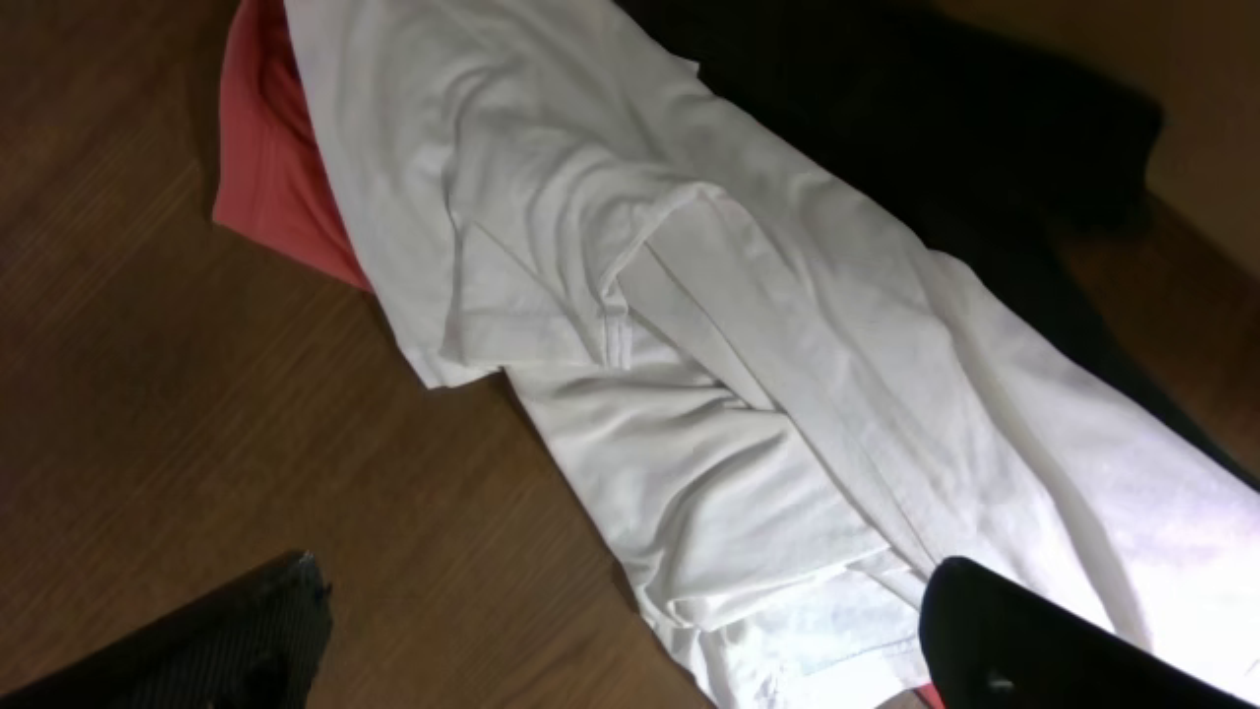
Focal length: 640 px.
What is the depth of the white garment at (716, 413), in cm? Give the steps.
Real span ~ 19.9 cm
Edges: (611, 549), (877, 209)
Span in pixels = sqrt((877 - 611)**2 + (549 - 209)**2) = 432 px
Depth = focal length * real span / span in pixels = 640 * 19.9 / 432 = 29.5 cm
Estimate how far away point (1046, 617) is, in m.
0.072
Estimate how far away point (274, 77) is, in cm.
28.5
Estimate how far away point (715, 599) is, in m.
0.280
